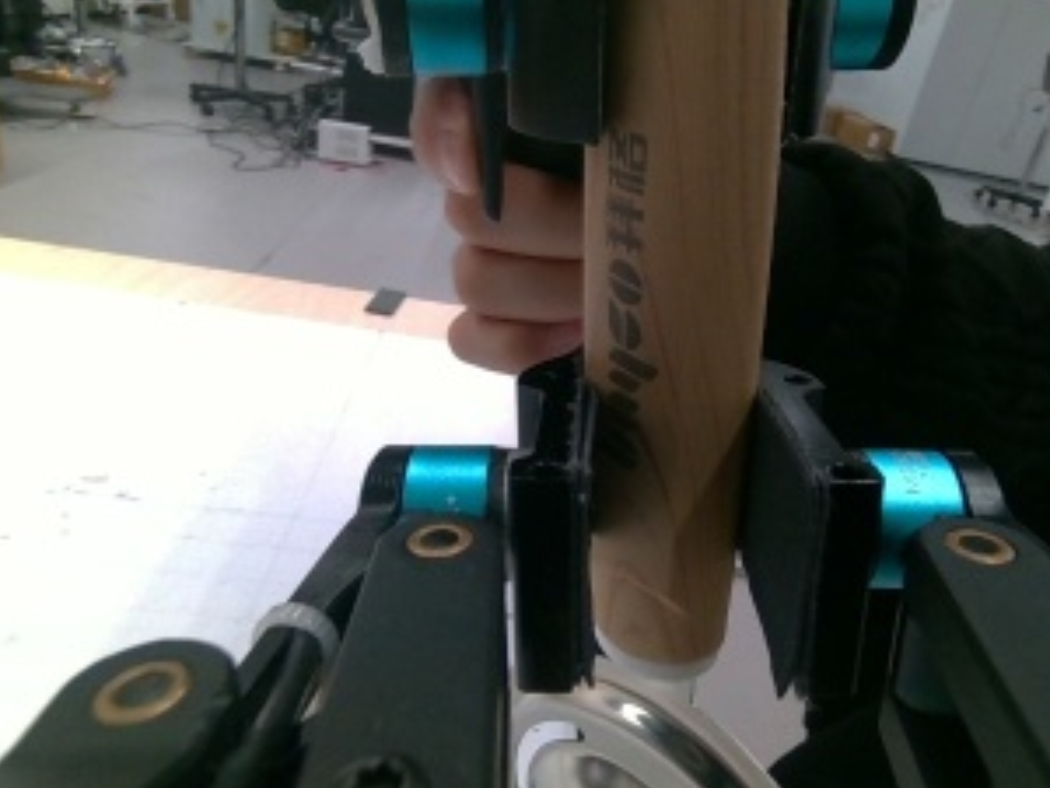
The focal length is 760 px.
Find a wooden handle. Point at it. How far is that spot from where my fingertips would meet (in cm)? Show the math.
Where the fingertips would meet: pixel (652, 435), depth: about 11.4 cm
Wooden handle: pixel (684, 159), depth: about 7.6 cm
Forward = object depth - fingertip depth = 7.6 - 11.4 = -3.8 cm
Right of the fingertips: about 0.0 cm
Down from the fingertips: about -3.0 cm
Total distance = sqrt(forward^2 + right^2 + down^2) = sqrt((-3.8)^2 + 0.0^2 + (-3.0)^2) = 4.8 cm
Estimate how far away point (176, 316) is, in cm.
46.8
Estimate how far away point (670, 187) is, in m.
0.077
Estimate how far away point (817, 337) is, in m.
0.255
